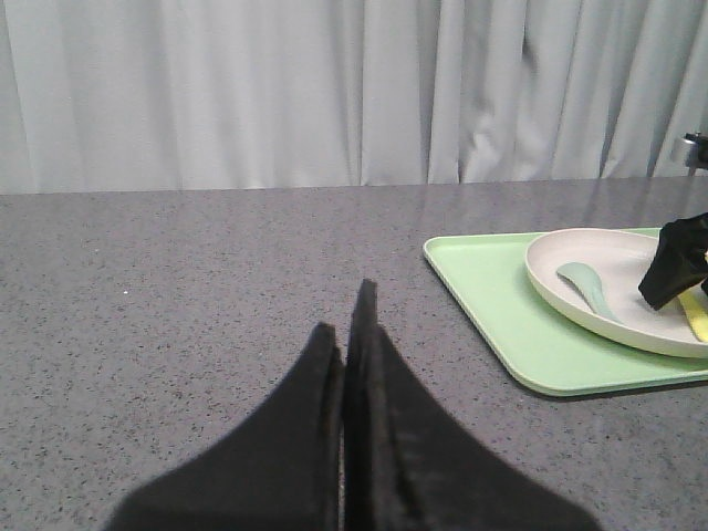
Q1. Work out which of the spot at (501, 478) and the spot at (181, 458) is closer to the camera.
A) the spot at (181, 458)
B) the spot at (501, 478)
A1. B

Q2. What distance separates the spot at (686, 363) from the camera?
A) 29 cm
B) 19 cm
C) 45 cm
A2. C

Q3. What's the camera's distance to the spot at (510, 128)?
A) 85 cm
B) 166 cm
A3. A

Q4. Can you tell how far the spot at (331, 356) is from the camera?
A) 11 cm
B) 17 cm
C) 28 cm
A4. A

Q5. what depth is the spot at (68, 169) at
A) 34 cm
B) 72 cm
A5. B

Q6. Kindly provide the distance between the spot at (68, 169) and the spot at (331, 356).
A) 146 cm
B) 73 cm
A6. B

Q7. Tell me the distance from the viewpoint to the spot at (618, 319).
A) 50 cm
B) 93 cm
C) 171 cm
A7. A

